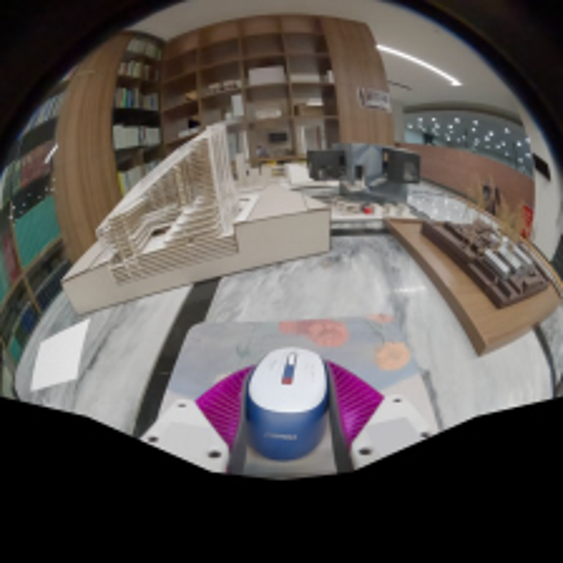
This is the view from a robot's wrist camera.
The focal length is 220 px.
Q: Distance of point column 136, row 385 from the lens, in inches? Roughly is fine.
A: 7 inches
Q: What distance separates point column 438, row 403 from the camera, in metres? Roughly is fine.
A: 0.14 metres
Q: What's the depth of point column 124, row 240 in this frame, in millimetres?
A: 280 millimetres
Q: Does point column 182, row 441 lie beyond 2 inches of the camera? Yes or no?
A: yes
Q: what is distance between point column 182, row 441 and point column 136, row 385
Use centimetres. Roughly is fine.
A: 19 centimetres
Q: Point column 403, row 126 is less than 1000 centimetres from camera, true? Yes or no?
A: yes
